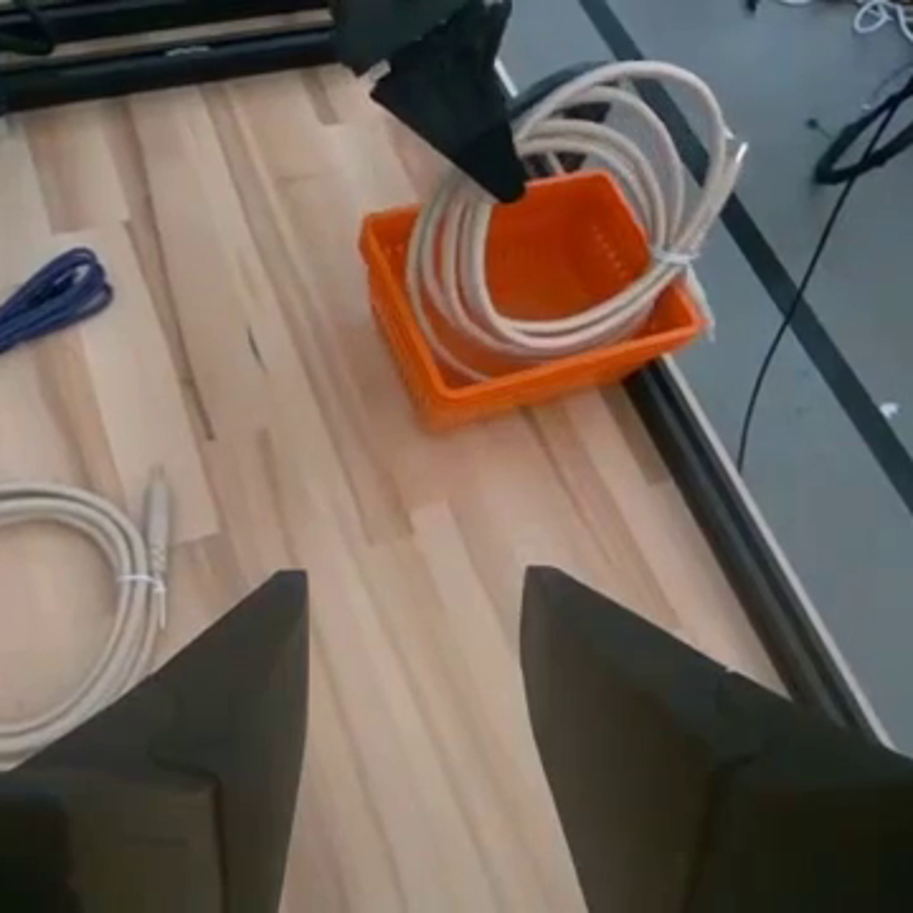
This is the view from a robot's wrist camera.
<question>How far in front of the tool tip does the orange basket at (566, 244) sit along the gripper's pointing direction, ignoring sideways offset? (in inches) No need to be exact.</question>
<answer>16 in</answer>
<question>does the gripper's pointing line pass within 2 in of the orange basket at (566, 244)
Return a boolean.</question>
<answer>false</answer>
